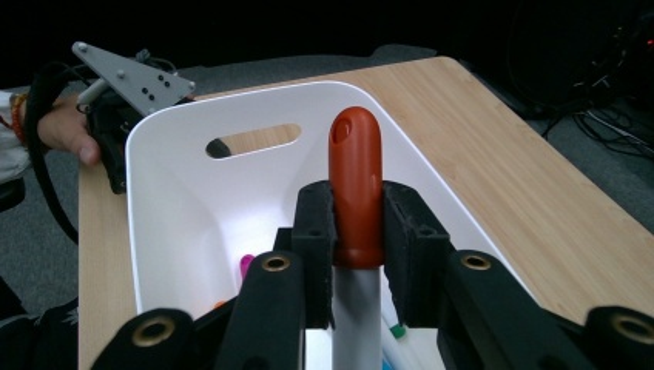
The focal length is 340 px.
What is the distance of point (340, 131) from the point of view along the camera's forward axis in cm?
11.5

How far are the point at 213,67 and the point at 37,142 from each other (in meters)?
1.25

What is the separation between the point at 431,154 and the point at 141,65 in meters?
0.34

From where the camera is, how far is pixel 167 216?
10.27 inches

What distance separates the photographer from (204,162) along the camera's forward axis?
279 mm

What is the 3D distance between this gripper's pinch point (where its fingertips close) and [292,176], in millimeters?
232

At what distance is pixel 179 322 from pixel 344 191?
0.192 feet

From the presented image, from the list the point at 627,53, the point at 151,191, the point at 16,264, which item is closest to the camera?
the point at 151,191

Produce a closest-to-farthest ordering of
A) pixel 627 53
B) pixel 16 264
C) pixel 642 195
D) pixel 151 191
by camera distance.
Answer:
1. pixel 151 191
2. pixel 16 264
3. pixel 642 195
4. pixel 627 53

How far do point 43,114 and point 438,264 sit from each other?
0.40 m

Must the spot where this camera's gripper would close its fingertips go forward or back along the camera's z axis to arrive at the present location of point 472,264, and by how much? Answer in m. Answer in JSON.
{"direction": "back", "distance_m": 0.041}

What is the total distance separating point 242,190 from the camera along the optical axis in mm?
323

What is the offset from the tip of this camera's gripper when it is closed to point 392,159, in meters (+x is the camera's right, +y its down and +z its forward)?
(0.043, -0.026, 0.149)

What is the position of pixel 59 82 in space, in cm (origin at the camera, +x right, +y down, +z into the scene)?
(-24.4, -9.4, 30.4)

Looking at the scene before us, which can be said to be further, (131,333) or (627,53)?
(627,53)

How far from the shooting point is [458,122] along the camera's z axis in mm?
496

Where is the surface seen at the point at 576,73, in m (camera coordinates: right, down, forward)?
(1.033, -0.463, 1.376)

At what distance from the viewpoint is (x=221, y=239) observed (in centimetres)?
33.0

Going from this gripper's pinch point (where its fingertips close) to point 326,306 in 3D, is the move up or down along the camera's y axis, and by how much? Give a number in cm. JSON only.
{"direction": "down", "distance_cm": 2.1}

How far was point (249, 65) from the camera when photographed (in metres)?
1.51

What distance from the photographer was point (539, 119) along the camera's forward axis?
1.64 m

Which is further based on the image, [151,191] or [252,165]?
[252,165]

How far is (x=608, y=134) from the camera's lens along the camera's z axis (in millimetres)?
1633

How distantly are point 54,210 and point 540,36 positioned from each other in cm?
165.3

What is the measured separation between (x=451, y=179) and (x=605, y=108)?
1.91 meters

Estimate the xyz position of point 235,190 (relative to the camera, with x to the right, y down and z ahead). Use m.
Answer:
(-0.087, 0.005, 0.319)

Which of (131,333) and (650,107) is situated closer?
(131,333)
